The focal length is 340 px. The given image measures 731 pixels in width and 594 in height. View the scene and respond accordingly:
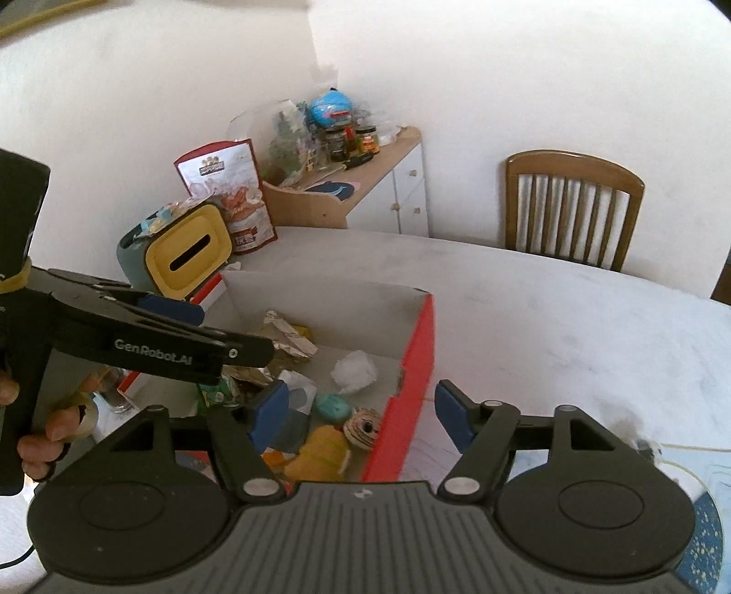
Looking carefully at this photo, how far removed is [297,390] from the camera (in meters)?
0.326

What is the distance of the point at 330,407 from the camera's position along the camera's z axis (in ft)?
1.107

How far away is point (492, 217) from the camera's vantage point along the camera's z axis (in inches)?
44.85

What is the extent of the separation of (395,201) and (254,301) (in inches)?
23.50

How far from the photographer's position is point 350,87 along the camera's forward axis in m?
1.021

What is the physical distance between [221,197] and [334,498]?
2.089 ft

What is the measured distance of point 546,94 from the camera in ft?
2.546

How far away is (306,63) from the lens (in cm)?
93.7

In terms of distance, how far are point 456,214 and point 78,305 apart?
4.037 feet

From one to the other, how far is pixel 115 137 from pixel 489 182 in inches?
42.92

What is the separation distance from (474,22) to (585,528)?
3.755ft

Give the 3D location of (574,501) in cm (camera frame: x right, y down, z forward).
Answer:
(3.8, 3.5, 4.6)

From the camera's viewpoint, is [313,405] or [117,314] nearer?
[117,314]

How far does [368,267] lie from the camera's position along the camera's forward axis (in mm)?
556

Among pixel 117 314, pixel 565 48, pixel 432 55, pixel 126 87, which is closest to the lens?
pixel 117 314

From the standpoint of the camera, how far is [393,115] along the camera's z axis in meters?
1.038

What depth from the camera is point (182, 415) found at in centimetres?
37.1

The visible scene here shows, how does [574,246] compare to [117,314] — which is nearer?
[117,314]

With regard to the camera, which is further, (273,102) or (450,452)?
(273,102)

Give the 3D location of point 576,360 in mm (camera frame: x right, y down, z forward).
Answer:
(254, 65, 348)

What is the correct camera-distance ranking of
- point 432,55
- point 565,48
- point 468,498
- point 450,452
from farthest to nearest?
point 432,55 > point 565,48 > point 450,452 > point 468,498

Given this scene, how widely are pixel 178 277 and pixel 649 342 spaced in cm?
73.0

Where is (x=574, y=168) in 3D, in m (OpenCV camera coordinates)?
(0.609, -0.395, 0.792)
